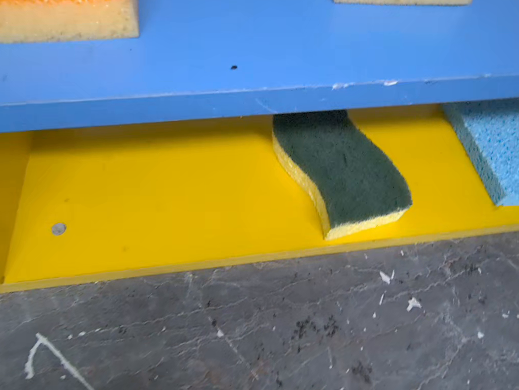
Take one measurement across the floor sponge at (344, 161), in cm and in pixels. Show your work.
Actual span ≈ 6.5 cm
Edges: (303, 187), (374, 144)
Span in pixels = √((374 − 303)² + (187 − 144)²) = 83 px
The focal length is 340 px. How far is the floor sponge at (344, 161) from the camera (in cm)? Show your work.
Depth = focal length × actual span / span in pixels = 340 × 6.5 / 83 = 26.6 cm
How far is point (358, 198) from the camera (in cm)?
24.3
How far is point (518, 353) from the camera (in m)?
0.228
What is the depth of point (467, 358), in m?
0.225
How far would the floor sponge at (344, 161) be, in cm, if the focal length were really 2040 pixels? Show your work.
Depth = focal length × actual span / span in pixels = 2040 × 6.5 / 83 = 159.8 cm
